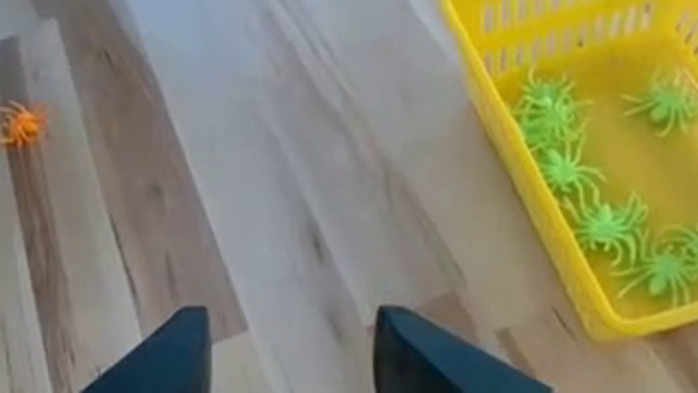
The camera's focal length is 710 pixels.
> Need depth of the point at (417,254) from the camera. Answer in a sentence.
From where the picture was taken, the point at (417,254) is about 30.1cm away.
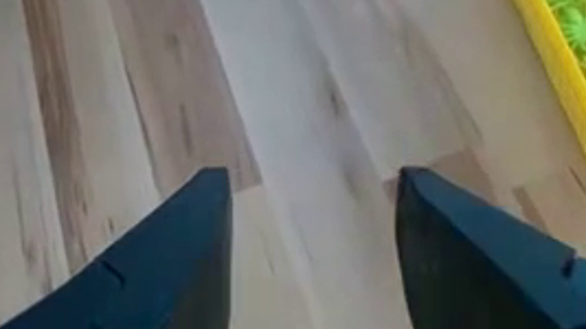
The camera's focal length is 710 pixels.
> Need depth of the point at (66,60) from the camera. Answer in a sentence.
From where the picture was taken, the point at (66,60) is about 33.8cm away.
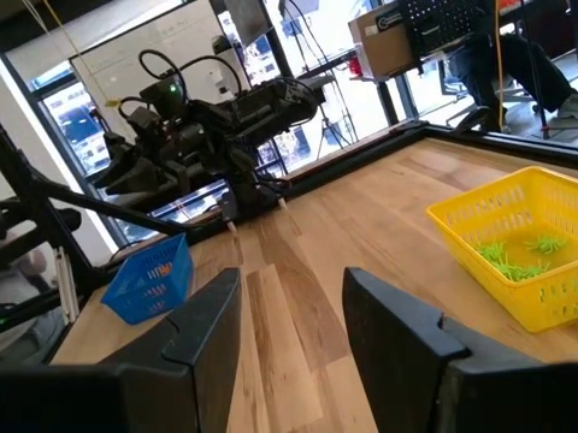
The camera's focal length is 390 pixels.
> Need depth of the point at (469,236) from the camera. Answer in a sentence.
From where the picture was taken, the point at (469,236) is about 40.1cm away.
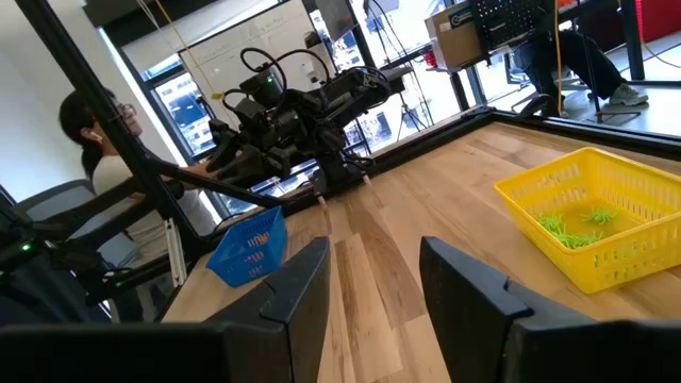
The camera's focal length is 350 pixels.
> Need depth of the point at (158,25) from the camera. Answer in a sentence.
From where the picture was taken, the point at (158,25) is about 308.3cm away.
